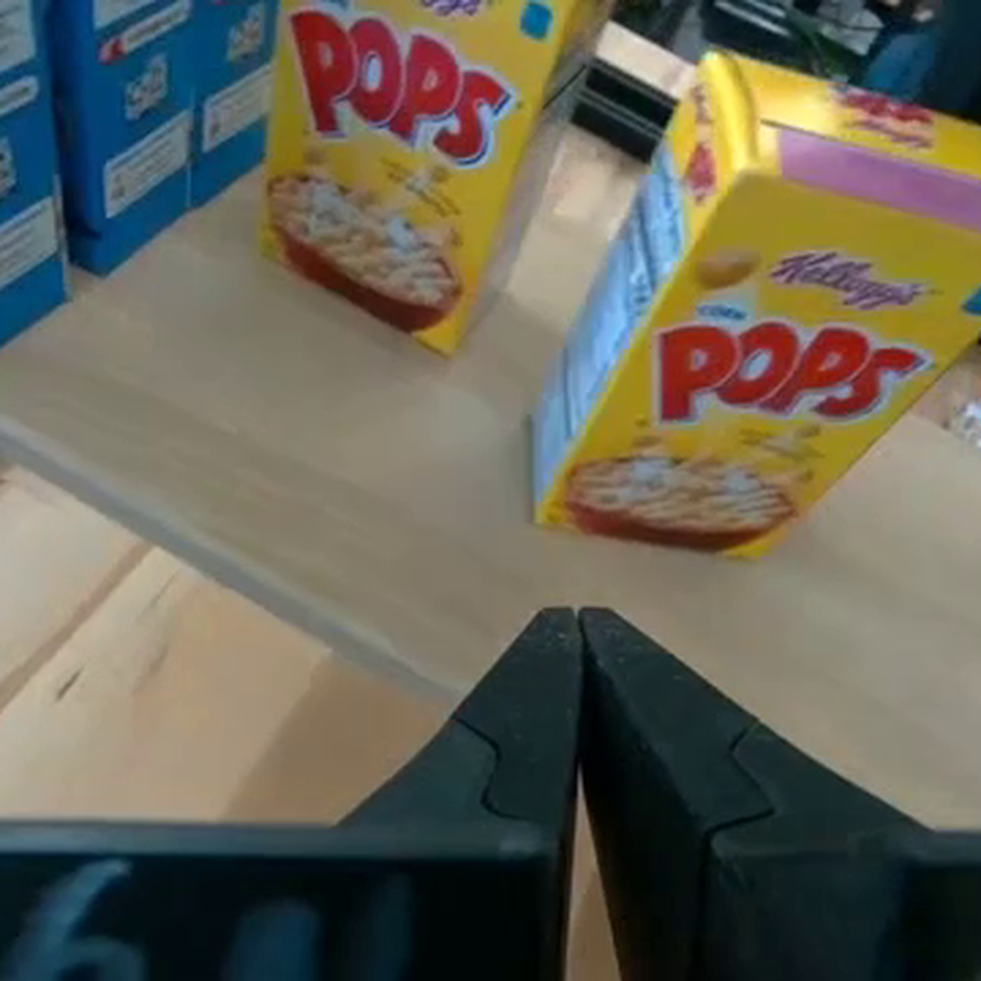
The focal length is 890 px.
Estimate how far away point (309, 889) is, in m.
0.04
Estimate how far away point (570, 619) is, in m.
0.10
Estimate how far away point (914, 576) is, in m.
0.28
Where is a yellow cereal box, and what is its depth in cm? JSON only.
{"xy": [835, 235], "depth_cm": 16.5}
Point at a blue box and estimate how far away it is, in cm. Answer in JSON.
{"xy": [126, 192], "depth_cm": 24.3}
